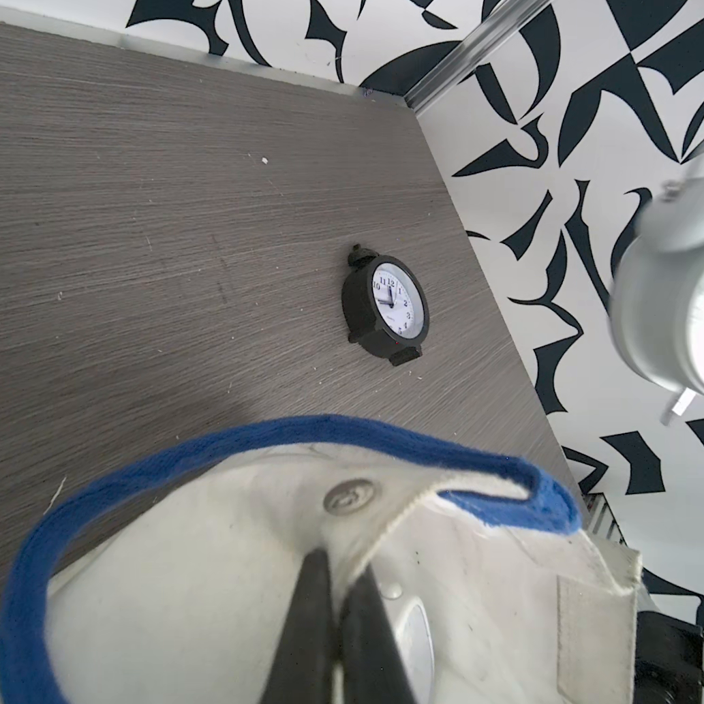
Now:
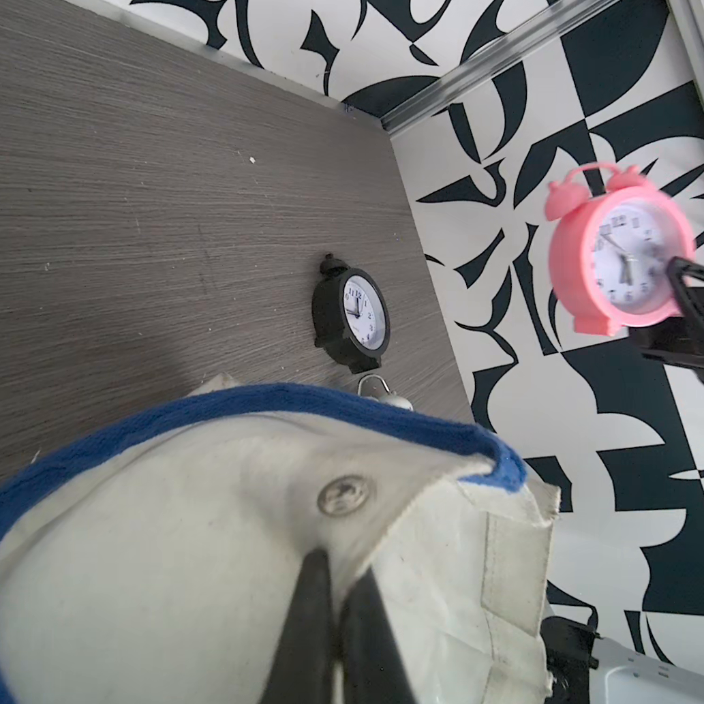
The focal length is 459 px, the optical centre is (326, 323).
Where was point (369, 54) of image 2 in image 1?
[379, 30]
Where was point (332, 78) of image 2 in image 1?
[344, 63]
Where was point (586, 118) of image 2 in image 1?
[632, 52]
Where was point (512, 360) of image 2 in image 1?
[576, 331]
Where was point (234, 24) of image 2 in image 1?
[233, 27]
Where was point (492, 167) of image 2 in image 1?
[530, 126]
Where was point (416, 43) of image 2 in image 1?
[428, 8]
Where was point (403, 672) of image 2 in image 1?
on the gripper
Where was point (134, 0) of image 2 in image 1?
[130, 22]
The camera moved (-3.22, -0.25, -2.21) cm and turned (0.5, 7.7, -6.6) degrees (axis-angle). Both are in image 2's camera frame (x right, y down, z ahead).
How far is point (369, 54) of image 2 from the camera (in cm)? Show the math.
Same point in image 1: (379, 30)
Lens distortion: small, but non-square pixels can throw off triangulation
Depth by eye ≈ 66.7 cm
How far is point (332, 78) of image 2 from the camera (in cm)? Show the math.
Same point in image 1: (344, 63)
Lens distortion: small, but non-square pixels can throw off triangulation
Depth by eye ≈ 69.0 cm
